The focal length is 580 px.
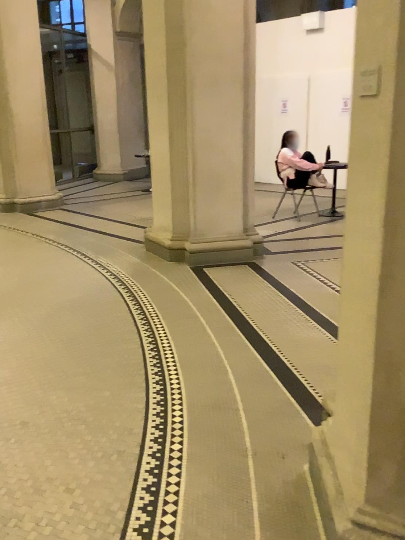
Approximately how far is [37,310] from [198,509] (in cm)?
270

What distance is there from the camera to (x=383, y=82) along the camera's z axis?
5.34 feet

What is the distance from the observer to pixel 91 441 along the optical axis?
2745 mm

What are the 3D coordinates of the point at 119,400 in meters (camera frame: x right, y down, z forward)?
(-0.46, 0.72, 3.14)

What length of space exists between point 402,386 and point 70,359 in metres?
2.43

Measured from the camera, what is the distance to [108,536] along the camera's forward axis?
212 cm

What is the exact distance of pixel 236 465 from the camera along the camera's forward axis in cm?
255

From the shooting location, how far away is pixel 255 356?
12.0 ft

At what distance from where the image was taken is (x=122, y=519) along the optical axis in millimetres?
2201

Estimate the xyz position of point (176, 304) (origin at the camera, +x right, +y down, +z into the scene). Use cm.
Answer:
(-21, 28, 462)

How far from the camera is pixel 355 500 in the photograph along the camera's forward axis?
6.29 feet

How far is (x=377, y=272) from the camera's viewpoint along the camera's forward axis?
1693mm

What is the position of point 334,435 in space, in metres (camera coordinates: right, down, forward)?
(0.51, 0.65, 2.24)

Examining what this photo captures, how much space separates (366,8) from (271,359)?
90.3 inches

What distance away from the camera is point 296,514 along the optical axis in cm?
221
